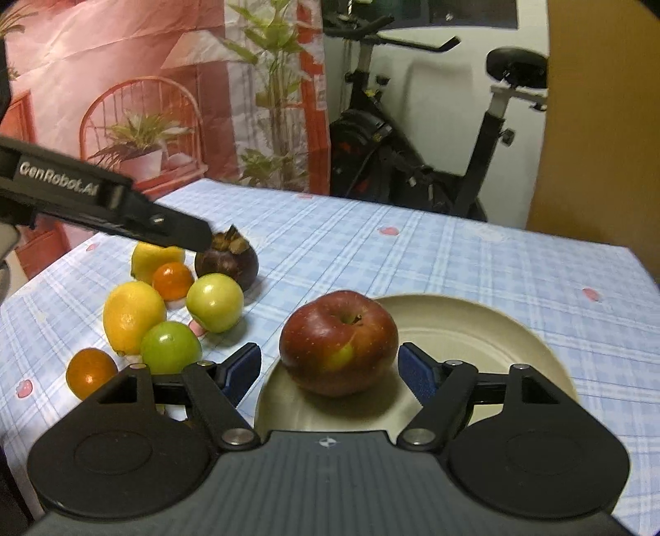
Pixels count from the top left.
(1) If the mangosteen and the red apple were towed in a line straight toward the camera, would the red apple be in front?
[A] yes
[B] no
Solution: A
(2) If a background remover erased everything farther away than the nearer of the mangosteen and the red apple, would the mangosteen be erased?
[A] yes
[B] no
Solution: A
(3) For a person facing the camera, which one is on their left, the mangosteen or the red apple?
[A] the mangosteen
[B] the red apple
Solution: B
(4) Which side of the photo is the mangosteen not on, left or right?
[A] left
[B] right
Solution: B
